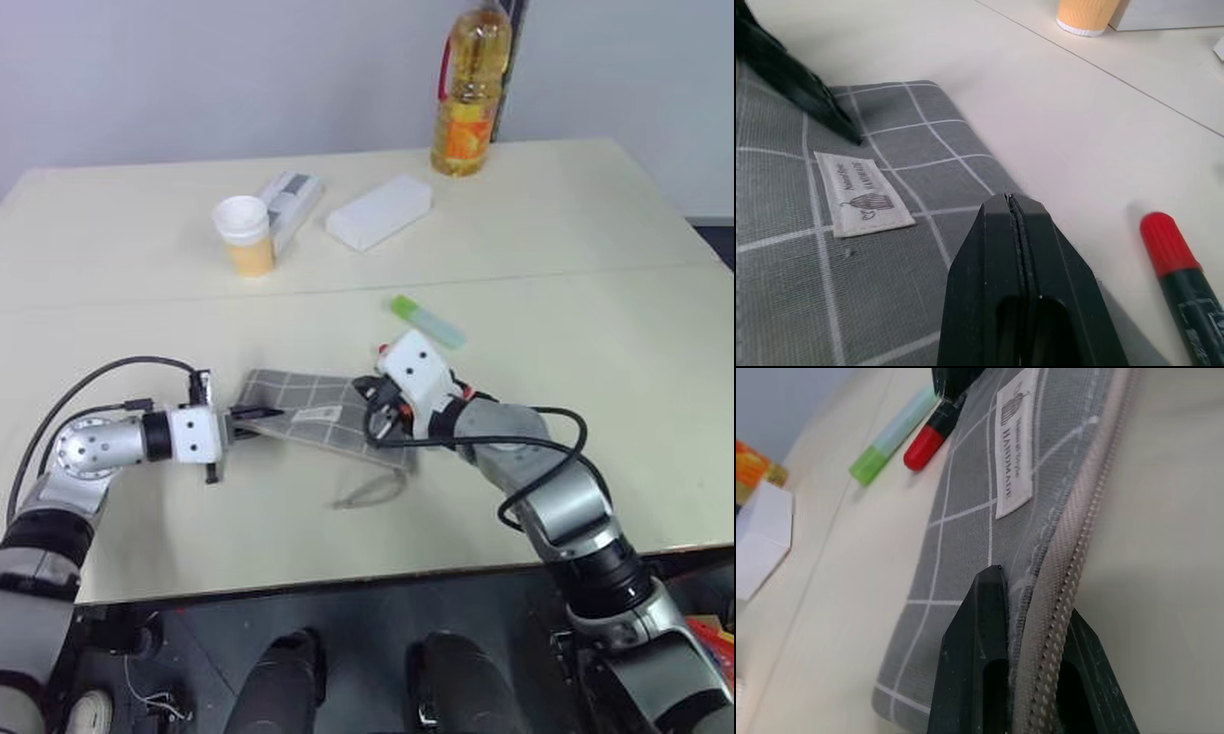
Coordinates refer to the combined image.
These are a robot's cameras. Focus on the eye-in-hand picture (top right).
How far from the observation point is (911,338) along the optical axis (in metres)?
0.085

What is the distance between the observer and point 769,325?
79mm

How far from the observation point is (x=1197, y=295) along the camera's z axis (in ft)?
0.425

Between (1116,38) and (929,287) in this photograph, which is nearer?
(929,287)

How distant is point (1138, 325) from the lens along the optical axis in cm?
13.1

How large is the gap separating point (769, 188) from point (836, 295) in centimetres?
4.9

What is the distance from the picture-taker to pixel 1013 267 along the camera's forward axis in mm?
62

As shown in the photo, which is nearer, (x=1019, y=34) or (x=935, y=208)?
(x=935, y=208)

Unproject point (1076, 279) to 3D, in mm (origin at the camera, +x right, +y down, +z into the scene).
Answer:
(21, 20, 62)

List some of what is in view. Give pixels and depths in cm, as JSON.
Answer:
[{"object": "red marker", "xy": [1178, 275], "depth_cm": 13.7}]

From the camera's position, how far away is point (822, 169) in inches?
5.00

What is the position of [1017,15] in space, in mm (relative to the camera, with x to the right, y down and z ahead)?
(47, -187, 335)

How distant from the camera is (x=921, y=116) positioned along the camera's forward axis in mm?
187

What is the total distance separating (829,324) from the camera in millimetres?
83

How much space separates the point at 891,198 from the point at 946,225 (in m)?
0.029

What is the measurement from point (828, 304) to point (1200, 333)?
14.2cm

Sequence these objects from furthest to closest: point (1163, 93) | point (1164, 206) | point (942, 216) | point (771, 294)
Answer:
point (1163, 93)
point (1164, 206)
point (942, 216)
point (771, 294)

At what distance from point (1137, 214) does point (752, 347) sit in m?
0.178
